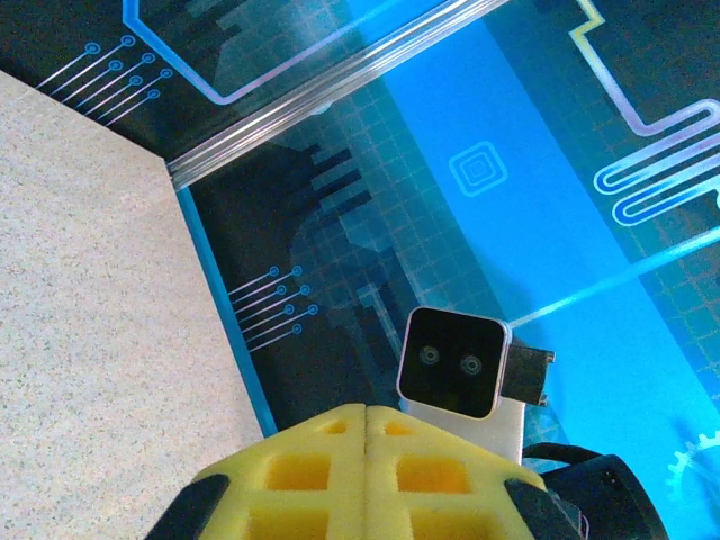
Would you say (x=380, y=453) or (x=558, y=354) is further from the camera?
(x=558, y=354)

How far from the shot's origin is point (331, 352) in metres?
0.727

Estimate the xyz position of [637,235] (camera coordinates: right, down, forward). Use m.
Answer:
(0.402, -0.049, 0.630)

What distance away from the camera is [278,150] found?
807 mm

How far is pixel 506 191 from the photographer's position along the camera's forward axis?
0.688 m

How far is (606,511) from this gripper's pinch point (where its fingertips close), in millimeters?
182

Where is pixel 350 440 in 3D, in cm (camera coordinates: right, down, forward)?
(-0.2, 2.9, 7.4)

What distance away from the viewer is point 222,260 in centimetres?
80.7

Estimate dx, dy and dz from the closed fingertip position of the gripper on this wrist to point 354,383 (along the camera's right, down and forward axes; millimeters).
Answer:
(-9, 150, 617)

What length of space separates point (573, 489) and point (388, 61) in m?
0.722

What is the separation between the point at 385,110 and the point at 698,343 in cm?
58.8

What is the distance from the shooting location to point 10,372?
1.173 ft

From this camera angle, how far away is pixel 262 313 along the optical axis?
0.770m

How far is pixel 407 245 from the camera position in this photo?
720mm

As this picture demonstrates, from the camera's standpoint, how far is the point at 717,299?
0.591 metres

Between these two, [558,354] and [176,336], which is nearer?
[176,336]

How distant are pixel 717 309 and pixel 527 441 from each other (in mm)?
315

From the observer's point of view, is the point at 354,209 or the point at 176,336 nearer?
the point at 176,336

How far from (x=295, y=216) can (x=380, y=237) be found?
162mm

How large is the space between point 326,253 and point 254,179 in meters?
0.205

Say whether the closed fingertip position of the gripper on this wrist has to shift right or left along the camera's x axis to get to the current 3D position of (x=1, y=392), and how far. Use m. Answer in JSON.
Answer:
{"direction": "left", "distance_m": 0.286}

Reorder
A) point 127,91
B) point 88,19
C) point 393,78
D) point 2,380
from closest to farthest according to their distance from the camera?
1. point 2,380
2. point 88,19
3. point 127,91
4. point 393,78

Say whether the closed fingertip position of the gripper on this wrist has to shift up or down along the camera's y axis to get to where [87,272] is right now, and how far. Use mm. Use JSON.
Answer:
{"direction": "up", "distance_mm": 30}

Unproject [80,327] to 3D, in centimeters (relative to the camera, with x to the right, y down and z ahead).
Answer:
(-28.5, 6.0, 44.2)

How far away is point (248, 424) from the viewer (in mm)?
644

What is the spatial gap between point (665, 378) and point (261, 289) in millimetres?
632

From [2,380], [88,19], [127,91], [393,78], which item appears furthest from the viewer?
[393,78]
